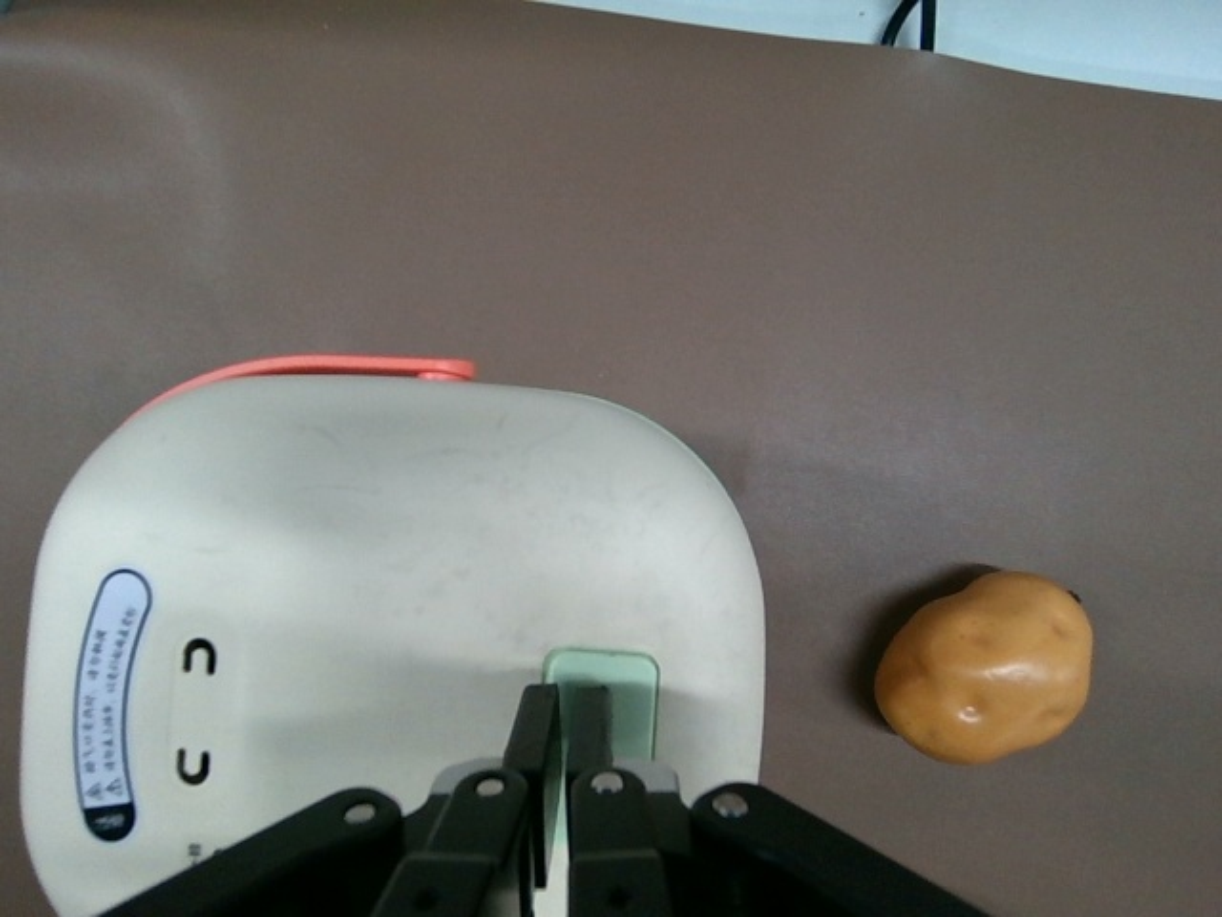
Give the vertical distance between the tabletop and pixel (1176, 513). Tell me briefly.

Measured up from the tabletop, pixel (1176, 513) is at 0.0 in.

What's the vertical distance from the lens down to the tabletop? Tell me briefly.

The lens's height over the tabletop is 14.0 in.

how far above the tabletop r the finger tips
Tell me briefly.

To bring its tips level with the tabletop, the hand must descend 7.9 in.

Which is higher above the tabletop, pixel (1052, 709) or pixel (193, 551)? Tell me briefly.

Of pixel (1052, 709) and pixel (193, 551), pixel (193, 551) is higher.

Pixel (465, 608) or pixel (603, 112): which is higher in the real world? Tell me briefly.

The one that's higher is pixel (465, 608).

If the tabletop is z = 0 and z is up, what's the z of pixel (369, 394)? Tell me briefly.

Relative to the tabletop, the height of pixel (369, 394) is 6.7 in.

